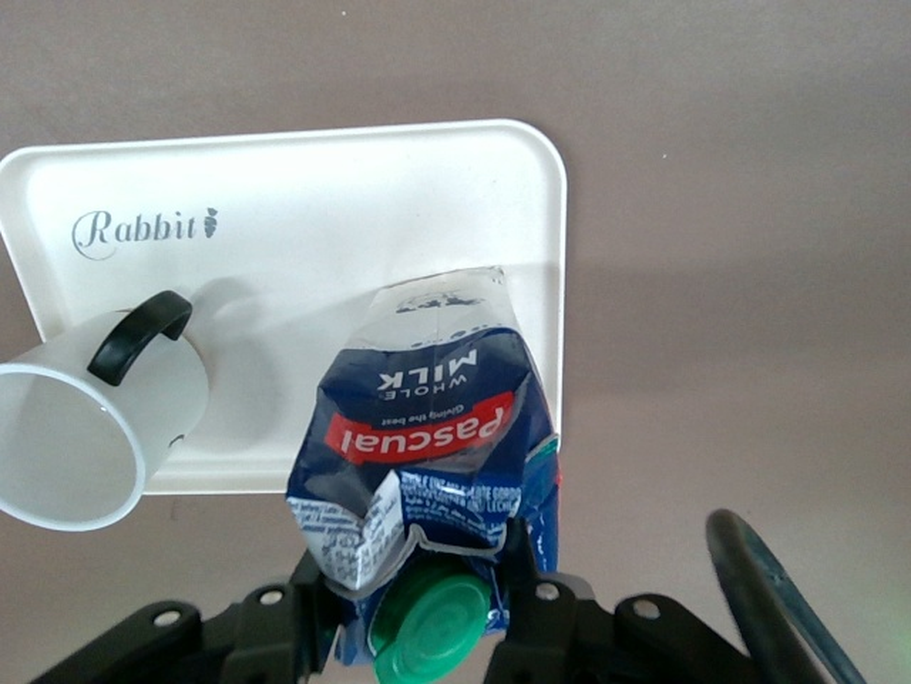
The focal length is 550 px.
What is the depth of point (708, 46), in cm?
26.1
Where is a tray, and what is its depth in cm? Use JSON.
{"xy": [279, 231], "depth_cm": 30.0}
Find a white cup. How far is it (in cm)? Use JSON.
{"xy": [93, 426], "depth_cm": 29.5}
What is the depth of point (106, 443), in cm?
29.3
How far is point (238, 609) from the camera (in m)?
0.118
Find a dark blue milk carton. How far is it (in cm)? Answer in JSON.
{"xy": [429, 448], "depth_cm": 14.8}
